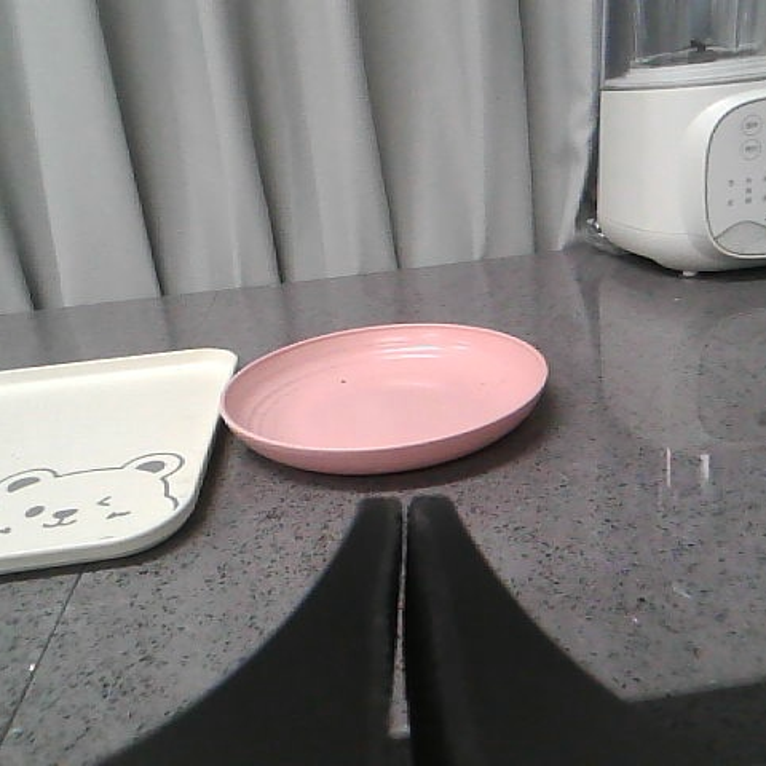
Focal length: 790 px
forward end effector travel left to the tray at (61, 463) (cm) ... 31
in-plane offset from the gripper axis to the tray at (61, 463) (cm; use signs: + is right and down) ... [-20, 15]
